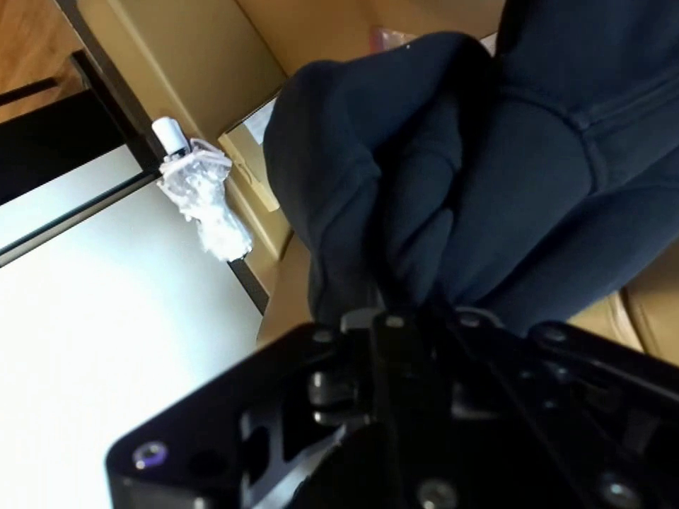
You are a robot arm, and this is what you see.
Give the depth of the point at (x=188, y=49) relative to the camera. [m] 0.933
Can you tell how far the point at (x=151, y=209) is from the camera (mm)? 2210
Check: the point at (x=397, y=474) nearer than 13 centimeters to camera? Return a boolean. true
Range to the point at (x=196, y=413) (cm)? 9.5
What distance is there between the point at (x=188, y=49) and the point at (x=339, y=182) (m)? 0.885
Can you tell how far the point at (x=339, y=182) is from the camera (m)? 0.168
